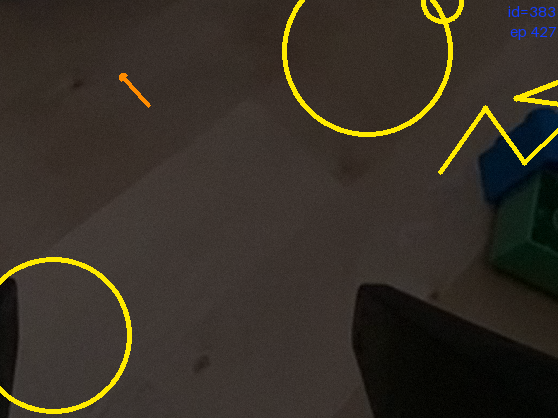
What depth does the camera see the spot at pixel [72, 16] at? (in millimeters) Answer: around 246 millimetres
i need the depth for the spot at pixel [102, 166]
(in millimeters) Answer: around 226 millimetres
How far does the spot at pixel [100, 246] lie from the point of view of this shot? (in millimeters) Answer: around 215 millimetres
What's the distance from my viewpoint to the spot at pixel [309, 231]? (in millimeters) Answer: around 245 millimetres
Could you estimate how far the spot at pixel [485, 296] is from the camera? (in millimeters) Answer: around 260 millimetres
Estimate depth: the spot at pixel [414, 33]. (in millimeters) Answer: around 303 millimetres
